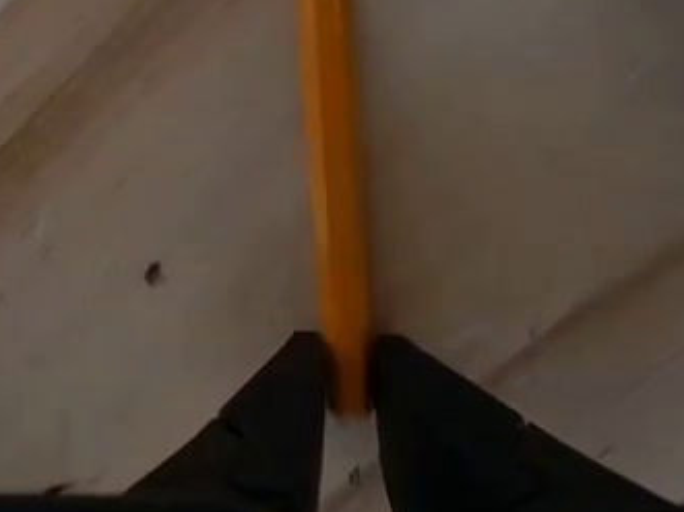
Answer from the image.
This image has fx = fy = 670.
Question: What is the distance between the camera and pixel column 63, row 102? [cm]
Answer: Estimated at 8.3 centimeters.

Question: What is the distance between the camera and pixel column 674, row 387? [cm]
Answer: Estimated at 9.5 centimeters.

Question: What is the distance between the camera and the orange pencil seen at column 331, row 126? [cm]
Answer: Estimated at 8.3 centimeters.

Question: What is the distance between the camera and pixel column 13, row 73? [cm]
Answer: Estimated at 8.1 centimeters.

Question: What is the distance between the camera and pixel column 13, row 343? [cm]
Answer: Estimated at 9.4 centimeters.

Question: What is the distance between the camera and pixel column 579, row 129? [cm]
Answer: Estimated at 8.4 centimeters.

